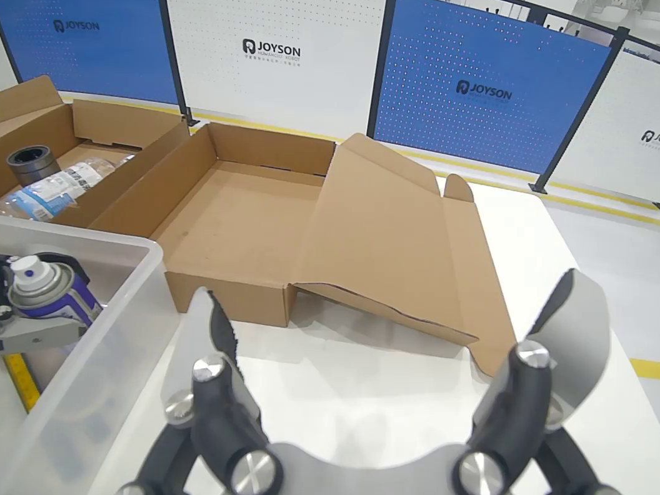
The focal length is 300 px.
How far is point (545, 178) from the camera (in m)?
2.489
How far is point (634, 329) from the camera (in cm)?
152.0
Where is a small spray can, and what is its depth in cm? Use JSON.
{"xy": [56, 280], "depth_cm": 19.8}
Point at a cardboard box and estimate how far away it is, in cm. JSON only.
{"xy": [245, 217], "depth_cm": 42.8}
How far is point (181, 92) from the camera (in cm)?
226.4
